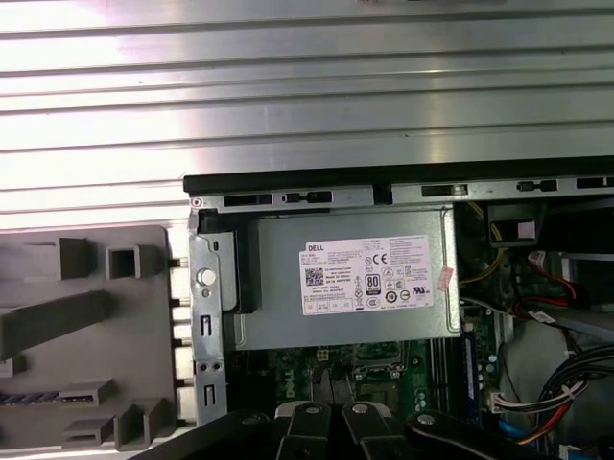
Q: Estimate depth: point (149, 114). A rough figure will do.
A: ~0.38m.
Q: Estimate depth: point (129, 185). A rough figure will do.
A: ~0.38m.
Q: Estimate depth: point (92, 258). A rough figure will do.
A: ~0.37m.
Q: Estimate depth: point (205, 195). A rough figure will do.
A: ~0.21m.
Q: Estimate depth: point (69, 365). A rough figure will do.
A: ~0.37m.
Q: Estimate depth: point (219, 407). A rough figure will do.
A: ~0.21m.
